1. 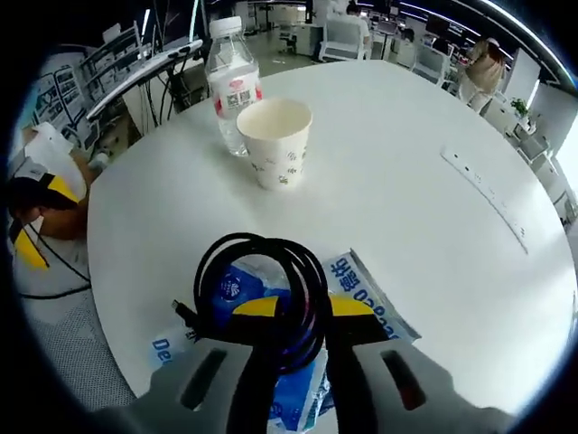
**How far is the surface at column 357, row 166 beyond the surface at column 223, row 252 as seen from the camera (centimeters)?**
9.4

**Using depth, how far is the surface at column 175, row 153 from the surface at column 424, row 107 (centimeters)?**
56.8

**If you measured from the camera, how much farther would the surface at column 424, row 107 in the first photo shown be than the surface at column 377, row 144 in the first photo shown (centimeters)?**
10.4

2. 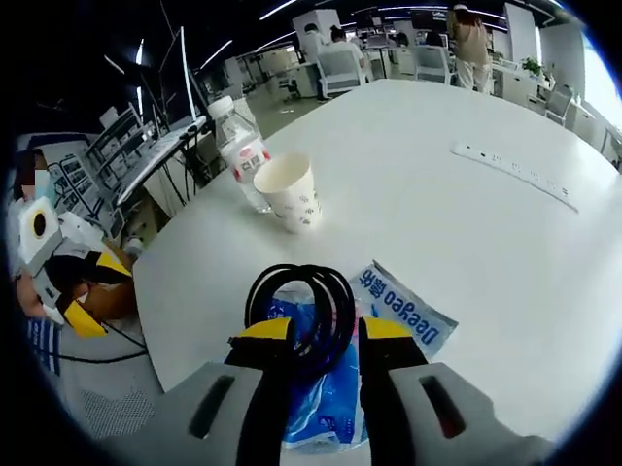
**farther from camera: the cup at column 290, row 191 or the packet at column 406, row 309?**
cup

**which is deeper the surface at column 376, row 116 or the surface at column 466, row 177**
surface at column 376, row 116

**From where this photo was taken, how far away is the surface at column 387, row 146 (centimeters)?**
34.1

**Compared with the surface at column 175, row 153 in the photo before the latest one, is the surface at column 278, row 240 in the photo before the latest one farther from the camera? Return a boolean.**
False

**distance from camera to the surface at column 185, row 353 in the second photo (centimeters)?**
17.6

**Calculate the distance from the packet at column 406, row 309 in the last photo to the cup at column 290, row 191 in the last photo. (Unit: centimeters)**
14.9

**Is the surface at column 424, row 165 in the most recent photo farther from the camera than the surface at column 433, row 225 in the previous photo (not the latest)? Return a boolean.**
True

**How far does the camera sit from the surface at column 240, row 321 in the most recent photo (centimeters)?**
19.5

